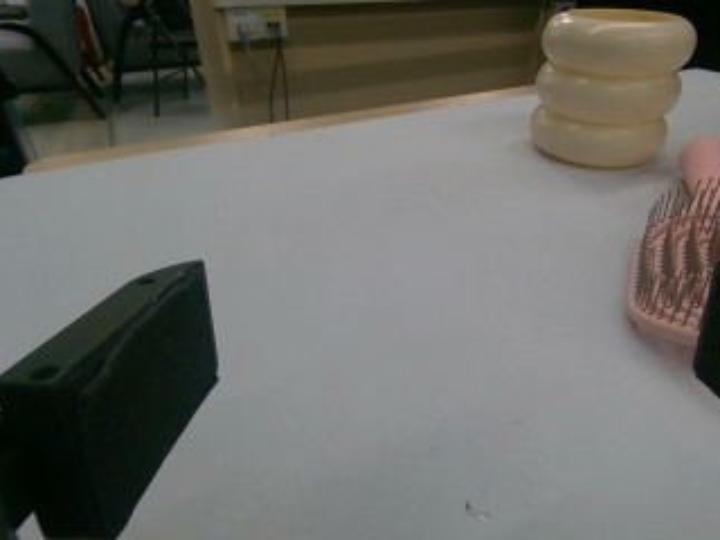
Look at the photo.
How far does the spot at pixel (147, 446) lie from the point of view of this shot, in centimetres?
7.5 cm from the camera.

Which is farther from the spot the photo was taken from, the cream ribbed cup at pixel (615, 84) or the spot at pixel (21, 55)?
The spot at pixel (21, 55) is more distant.

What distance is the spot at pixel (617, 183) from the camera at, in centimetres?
Somewhere near 32.7 cm.

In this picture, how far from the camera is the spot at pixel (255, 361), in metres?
Approximately 0.198 m.

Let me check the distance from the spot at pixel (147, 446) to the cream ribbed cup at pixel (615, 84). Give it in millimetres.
Around 347 mm.

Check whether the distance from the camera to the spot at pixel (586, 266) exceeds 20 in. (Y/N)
N

